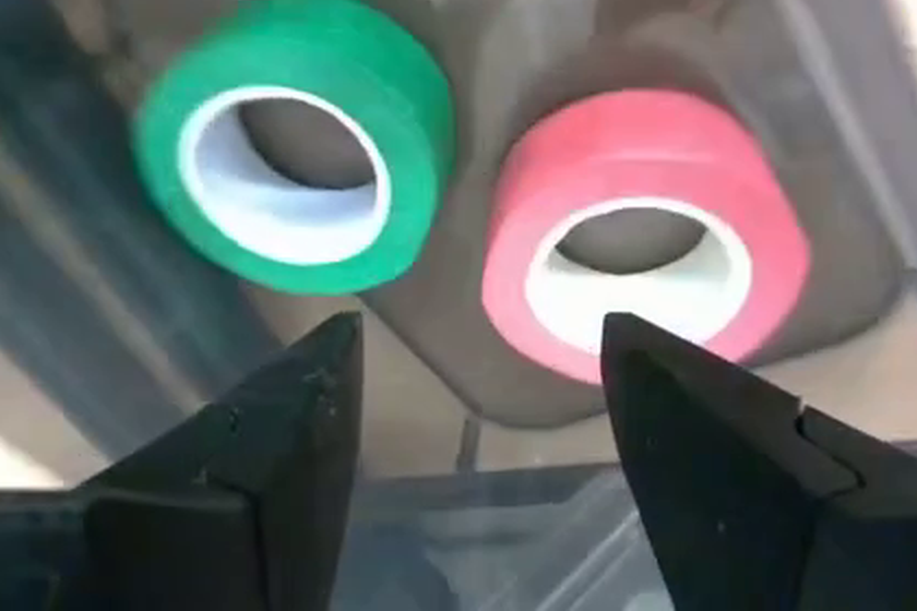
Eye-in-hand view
The gripper should point straight at the pink tape roll near (642, 149). How far must it move in each in-plane direction?
a) left: 3.1 cm; up: 2.4 cm
b) left: 3.1 cm; down: 2.4 cm
c) right: 3.1 cm; down: 2.4 cm
d) right: 3.1 cm; up: 2.4 cm
d
how far away is the green tape roll near (304, 46) from the camera in this shot
a) 26.1 cm
b) 12.8 cm
c) 6.3 cm
b
Which horizontal and vertical shift centers the end effector on the green tape roll near (304, 46)?
a) left: 3.1 cm; down: 4.2 cm
b) right: 3.1 cm; down: 4.2 cm
c) left: 3.1 cm; up: 4.2 cm
d) right: 3.1 cm; up: 4.2 cm
c
Please estimate how far the pink tape roll near (642, 149) lies ahead of the gripper tips along its pointing axis.
a) 5.9 cm
b) 3.1 cm
b
